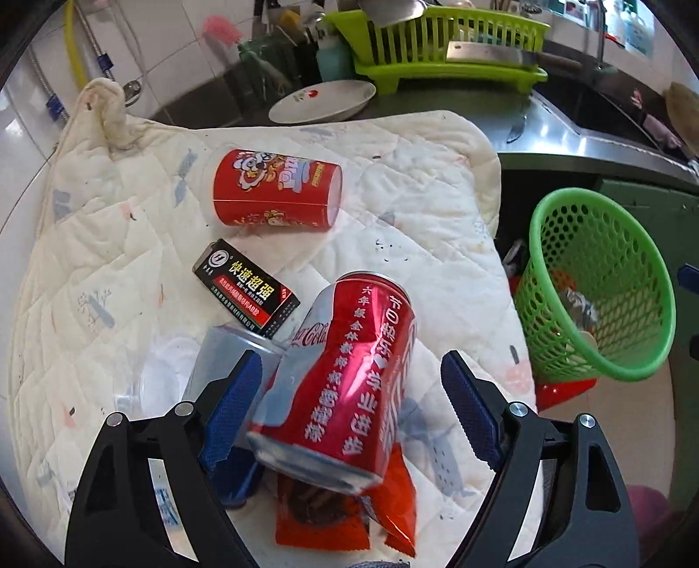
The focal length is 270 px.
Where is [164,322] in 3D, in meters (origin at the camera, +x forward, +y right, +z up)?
(0.232, -0.198, -0.043)

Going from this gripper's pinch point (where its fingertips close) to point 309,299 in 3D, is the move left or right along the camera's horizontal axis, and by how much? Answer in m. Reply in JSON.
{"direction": "left", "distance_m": 0.034}

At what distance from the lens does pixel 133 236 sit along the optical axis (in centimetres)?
25.3

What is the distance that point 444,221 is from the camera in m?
0.23

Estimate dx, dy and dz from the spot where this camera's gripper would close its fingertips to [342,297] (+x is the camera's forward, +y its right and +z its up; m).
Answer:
(0.006, -0.004, 0.027)

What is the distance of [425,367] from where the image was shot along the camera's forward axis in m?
0.17

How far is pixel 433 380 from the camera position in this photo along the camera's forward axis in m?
0.17

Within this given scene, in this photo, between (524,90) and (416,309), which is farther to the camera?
(524,90)

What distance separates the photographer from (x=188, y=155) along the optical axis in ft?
0.99

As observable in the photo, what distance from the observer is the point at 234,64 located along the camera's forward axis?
40.7 centimetres

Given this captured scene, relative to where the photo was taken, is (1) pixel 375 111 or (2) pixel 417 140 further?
(1) pixel 375 111

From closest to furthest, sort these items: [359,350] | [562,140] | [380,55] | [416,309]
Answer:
[359,350] → [416,309] → [562,140] → [380,55]

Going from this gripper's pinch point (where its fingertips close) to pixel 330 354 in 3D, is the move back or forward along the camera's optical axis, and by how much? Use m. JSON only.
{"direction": "back", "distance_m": 0.019}

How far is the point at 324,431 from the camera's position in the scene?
8.7cm

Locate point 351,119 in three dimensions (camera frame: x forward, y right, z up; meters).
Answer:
(0.373, 0.000, 0.259)

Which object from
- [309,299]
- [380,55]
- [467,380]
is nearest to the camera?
[467,380]

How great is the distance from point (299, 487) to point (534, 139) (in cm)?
48.3

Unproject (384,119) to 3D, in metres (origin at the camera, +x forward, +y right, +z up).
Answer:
(0.316, 0.044, 0.220)

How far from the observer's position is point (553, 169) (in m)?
0.29

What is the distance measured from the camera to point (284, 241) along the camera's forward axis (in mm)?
247

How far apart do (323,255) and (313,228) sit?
34 mm

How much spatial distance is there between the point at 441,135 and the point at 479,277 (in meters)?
0.20

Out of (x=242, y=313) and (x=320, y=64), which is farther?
(x=320, y=64)

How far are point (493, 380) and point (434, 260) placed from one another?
0.10 meters

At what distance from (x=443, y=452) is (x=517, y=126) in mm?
440

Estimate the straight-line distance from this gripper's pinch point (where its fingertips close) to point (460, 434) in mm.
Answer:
95

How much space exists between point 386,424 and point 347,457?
26 mm
